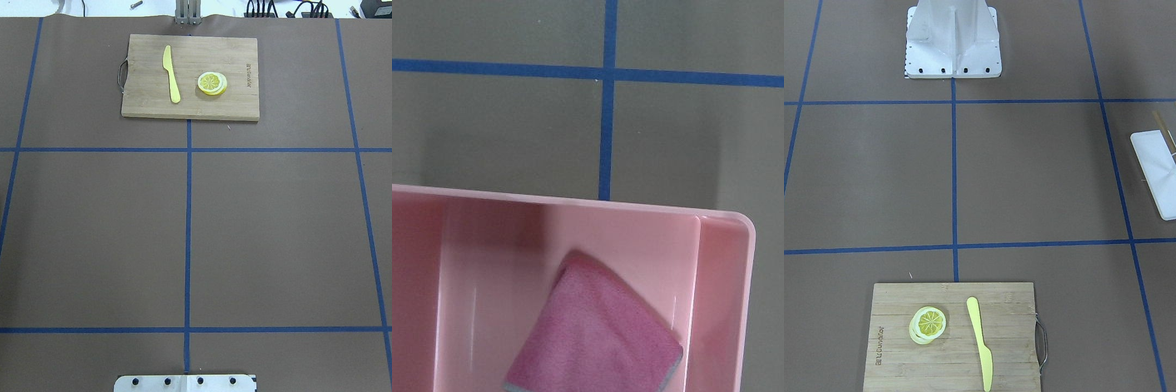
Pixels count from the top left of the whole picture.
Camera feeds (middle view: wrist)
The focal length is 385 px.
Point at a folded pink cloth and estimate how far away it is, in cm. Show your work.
Position in the image: (591, 341)
Endpoints: (537, 319), (666, 384)
Apparent size = sqrt((666 - 537)^2 + (384 - 319)^2) = 144 px
Actual size ≈ 12.5 cm
Depth = focal length * actual size / apparent size = 385 * 12.5 / 144 = 33.4 cm
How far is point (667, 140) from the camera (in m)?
0.334
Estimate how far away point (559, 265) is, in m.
0.336
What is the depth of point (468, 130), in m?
0.327
